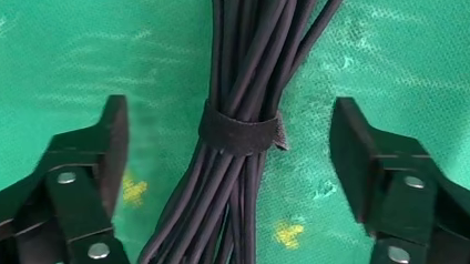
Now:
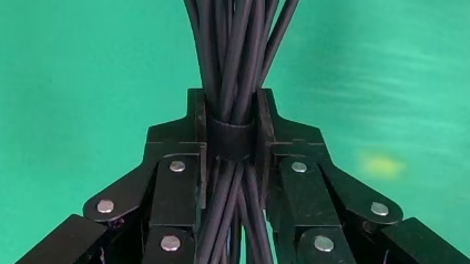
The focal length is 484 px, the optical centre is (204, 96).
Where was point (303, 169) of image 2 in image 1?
on the gripper
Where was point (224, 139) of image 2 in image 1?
moved
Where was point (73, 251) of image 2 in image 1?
on the gripper
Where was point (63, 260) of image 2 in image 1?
on the gripper
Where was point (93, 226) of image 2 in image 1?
on the gripper
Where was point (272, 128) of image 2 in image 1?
on the gripper
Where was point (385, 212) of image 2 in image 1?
on the gripper
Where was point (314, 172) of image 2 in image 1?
on the gripper
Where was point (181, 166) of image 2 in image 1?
on the gripper
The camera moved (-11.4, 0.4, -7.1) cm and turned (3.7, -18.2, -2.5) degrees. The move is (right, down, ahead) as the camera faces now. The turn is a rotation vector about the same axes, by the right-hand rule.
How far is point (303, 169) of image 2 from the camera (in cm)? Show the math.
In image 1: it moves with the camera, so can't triangulate
Estimated depth: about 12.0 cm
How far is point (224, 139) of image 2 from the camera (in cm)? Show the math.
In image 1: it moved, so can't triangulate
Estimated depth: about 15.2 cm
